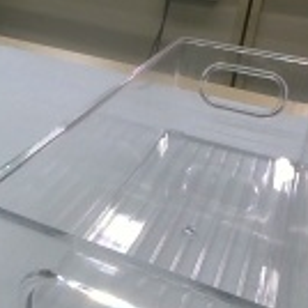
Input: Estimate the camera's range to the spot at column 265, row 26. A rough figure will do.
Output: 60 inches
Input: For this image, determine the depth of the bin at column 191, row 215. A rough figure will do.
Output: 12 inches
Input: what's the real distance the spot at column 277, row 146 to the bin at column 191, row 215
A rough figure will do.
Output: 4 inches
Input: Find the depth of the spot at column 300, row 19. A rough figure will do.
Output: 59 inches
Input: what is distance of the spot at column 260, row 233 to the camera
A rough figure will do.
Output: 11 inches
